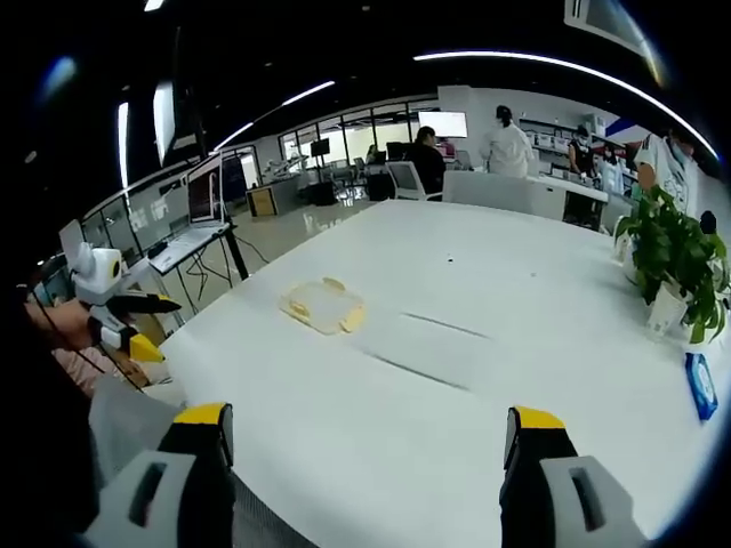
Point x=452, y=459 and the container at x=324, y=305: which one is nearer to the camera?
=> point x=452, y=459
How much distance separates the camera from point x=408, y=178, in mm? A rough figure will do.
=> 2075
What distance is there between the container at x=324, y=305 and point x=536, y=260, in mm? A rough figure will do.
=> 529
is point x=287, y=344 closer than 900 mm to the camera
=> Yes.
